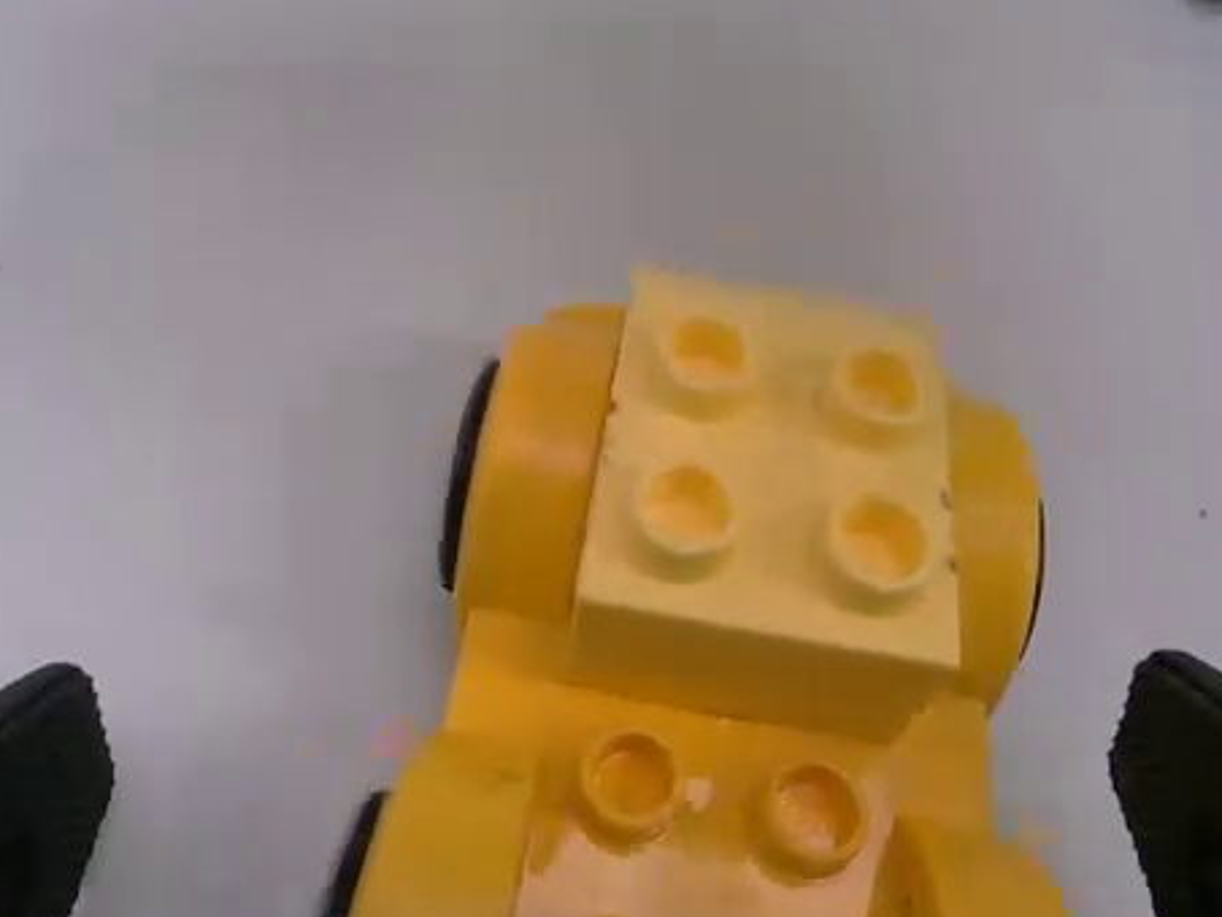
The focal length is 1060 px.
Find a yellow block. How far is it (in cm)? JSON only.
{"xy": [769, 580], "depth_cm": 8.7}
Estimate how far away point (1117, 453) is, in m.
0.146
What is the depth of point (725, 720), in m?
0.096
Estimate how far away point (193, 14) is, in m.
0.185
